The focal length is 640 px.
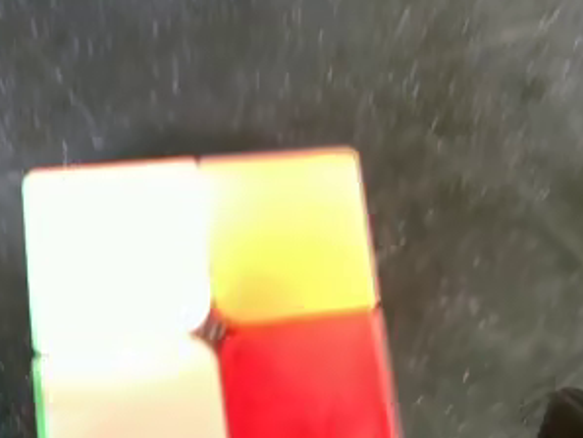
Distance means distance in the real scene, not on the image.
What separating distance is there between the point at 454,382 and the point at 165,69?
9.7 cm

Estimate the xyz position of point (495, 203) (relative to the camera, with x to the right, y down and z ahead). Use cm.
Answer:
(4.9, -0.4, 16.1)

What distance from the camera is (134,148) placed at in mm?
138

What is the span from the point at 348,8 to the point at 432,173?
4.5 cm

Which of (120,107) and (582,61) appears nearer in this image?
(120,107)

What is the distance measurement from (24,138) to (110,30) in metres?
0.031

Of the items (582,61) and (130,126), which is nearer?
(130,126)

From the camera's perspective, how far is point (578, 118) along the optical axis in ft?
0.558

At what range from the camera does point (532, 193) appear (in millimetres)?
164

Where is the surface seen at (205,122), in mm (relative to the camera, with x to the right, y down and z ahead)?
(-20, -22, 144)

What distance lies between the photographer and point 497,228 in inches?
6.31

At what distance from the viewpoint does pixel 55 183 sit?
0.339 feet

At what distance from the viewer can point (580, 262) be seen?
165 mm

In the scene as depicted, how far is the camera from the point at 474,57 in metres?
0.164

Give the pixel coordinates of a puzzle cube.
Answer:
(201, 336)

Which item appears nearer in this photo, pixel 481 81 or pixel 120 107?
pixel 120 107

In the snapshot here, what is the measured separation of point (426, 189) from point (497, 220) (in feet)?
0.064

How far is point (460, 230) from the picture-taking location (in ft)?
0.517
